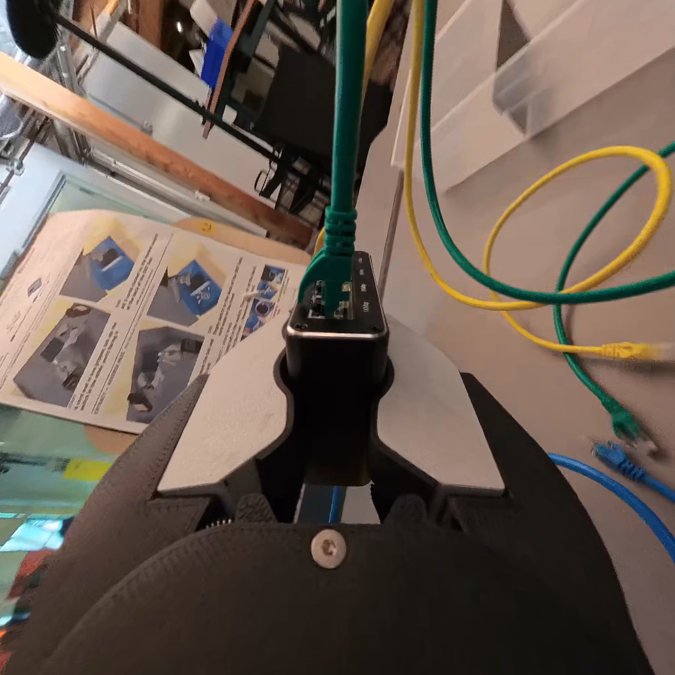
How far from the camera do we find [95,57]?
407.9cm

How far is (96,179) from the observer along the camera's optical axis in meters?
3.423

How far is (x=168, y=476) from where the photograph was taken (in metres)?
0.065

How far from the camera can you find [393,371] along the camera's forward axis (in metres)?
0.094

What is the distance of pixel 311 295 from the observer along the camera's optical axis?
0.091 m

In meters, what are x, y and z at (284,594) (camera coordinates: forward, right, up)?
(0.045, -0.008, -0.038)

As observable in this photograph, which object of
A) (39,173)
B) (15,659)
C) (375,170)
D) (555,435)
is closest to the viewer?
(15,659)

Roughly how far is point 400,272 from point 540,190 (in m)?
0.219

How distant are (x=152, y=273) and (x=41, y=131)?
14.935ft

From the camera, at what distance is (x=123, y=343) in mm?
392

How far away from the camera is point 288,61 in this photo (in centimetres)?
100.0

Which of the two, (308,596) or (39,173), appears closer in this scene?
(308,596)

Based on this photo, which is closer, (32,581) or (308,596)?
(308,596)

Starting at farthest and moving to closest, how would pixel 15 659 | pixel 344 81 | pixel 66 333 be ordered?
pixel 66 333, pixel 344 81, pixel 15 659

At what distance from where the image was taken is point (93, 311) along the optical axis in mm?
397

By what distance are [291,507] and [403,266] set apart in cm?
47.2

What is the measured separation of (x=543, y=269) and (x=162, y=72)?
251.47 inches

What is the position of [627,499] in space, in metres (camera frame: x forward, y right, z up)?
(0.203, 0.196, -0.109)

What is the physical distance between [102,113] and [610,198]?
3364mm

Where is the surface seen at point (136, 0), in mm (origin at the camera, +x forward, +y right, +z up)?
(4854, -3193, 5356)

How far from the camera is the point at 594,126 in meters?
0.319

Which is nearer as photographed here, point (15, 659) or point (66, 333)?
point (15, 659)

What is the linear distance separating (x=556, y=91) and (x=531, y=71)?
41 millimetres
